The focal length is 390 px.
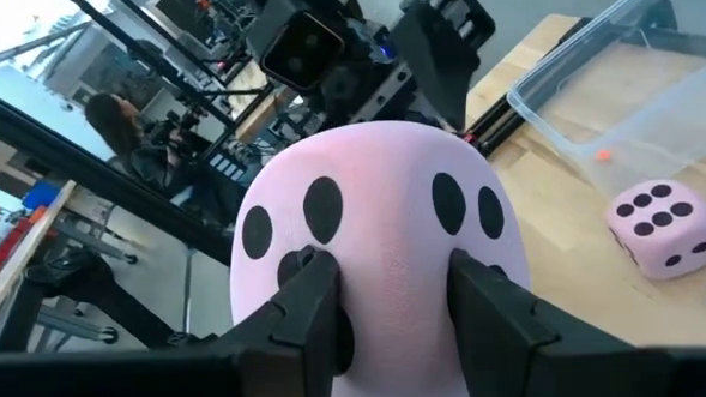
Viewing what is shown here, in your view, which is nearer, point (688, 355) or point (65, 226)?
point (688, 355)

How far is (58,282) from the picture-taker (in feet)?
2.048

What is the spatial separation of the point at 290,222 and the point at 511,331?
2.65 inches

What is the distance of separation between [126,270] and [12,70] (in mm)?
2447

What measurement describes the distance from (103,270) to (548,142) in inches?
30.86

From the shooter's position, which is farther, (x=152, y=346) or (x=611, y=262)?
(x=152, y=346)

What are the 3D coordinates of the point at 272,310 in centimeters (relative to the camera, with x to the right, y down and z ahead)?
(-1.4, 2.0, 7.0)

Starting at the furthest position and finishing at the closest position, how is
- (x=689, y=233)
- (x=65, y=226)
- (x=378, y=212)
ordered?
(x=65, y=226) > (x=689, y=233) > (x=378, y=212)

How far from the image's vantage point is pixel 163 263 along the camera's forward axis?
3.865 m

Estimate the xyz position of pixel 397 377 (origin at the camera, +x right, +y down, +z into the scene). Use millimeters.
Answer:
(10, 42, 91)

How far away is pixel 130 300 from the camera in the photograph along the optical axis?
702 millimetres

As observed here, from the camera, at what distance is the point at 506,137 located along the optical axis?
0.703 meters

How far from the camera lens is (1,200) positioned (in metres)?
4.377

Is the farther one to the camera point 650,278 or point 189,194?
point 189,194

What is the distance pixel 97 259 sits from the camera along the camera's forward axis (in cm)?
66.7

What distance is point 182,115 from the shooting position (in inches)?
78.20

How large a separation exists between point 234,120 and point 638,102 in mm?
1752

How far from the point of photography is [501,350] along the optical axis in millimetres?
70

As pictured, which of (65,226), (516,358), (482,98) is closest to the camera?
(516,358)

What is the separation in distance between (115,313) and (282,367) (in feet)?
2.570

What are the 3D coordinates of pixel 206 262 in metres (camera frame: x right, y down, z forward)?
(-1.221, 0.532, 3.257)

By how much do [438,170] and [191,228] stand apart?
57.4 centimetres

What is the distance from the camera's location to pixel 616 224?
0.417 meters
